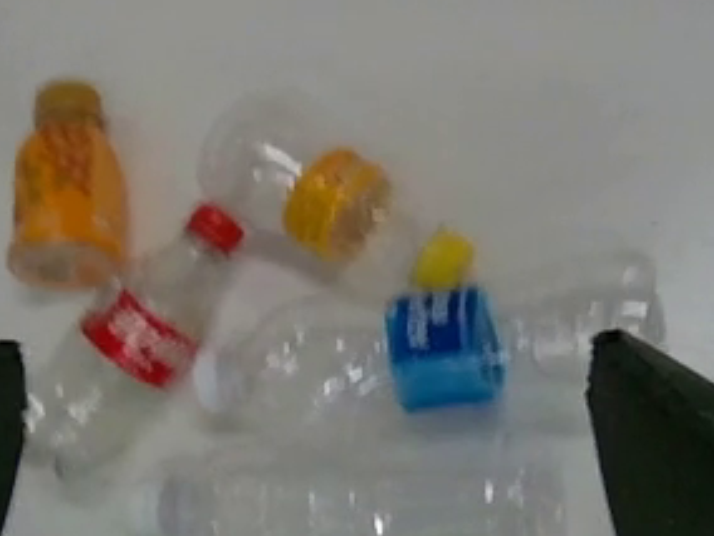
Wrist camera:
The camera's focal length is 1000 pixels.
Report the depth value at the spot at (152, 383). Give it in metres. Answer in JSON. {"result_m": 0.502}
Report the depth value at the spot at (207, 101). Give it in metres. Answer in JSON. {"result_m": 0.590}
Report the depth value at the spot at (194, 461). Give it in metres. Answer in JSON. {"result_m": 0.522}
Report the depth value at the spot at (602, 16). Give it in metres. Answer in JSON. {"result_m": 0.527}
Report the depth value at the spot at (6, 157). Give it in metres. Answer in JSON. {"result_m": 0.625}
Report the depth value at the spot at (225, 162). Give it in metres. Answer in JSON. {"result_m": 0.523}
